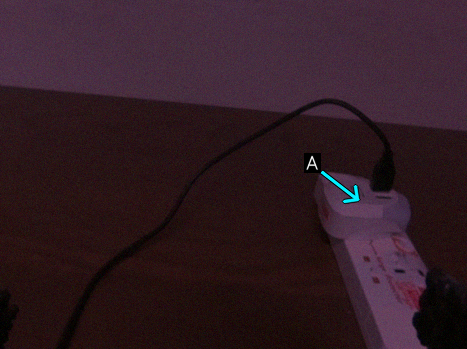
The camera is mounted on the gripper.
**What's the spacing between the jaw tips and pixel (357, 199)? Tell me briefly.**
From the fingertips, the distance to pixel (357, 199) comes to 11 inches.

